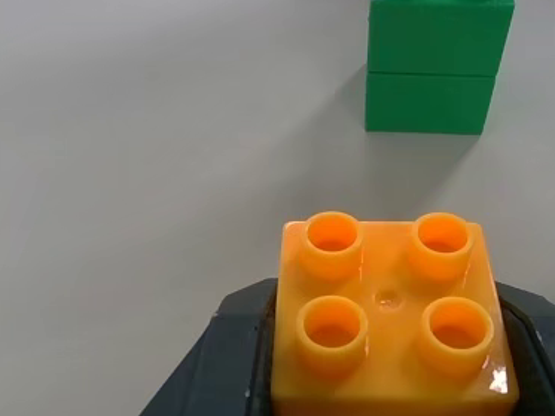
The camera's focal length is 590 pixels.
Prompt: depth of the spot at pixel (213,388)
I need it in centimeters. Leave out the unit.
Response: 6.6

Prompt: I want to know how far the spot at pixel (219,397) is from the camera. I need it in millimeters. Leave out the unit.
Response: 64

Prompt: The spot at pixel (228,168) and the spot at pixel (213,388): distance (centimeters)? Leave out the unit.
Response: 10.2

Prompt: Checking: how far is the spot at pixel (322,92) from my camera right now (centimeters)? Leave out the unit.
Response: 17.7

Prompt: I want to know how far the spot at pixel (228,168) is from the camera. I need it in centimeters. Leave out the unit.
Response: 16.2

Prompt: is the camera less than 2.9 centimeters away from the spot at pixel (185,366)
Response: nope

